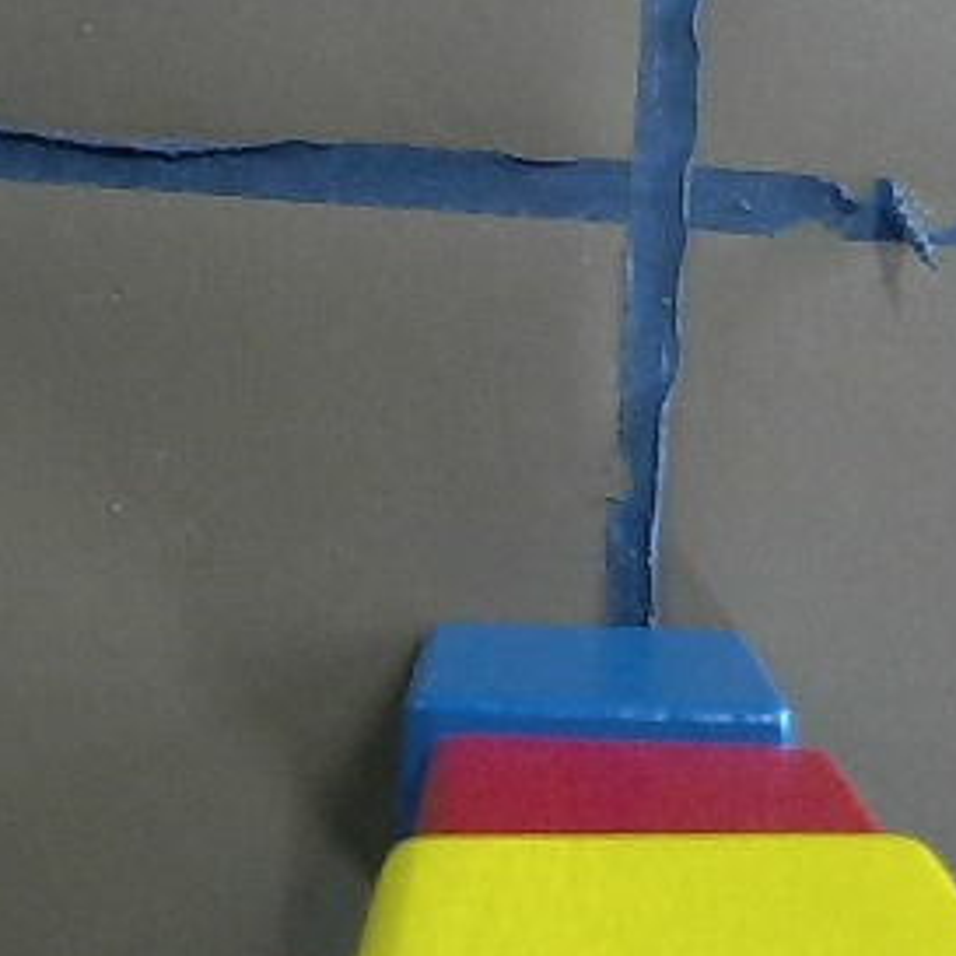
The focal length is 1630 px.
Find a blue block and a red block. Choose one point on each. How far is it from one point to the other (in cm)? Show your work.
Blue block: at (716, 695), depth ≈ 21.4 cm
Red block: at (485, 782), depth ≈ 18.5 cm
Gap in the image plane ≈ 2.9 cm
Depth gap = 21.4 - 18.5 = 2.9 cm
Total distance = √(gap in the image plane² + depth gap²) = √(2.9² + 2.9²) = 4.1 cm
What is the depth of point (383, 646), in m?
0.252
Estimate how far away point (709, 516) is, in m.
0.254
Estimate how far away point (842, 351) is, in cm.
25.5
